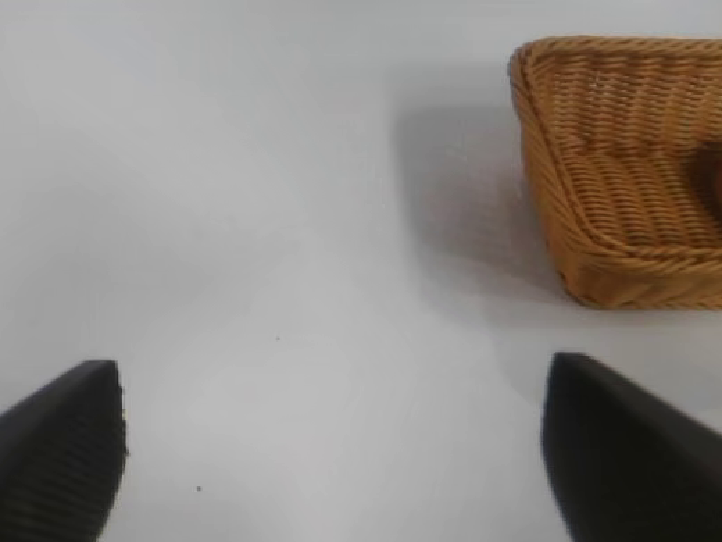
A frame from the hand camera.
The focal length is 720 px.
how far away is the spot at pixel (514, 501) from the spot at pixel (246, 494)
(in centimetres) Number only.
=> 14
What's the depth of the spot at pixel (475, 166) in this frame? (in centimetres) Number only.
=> 53
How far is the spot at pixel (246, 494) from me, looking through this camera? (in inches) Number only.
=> 14
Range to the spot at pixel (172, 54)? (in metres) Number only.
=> 0.59
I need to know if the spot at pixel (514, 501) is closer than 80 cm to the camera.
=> Yes.
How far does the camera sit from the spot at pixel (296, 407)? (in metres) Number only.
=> 0.40
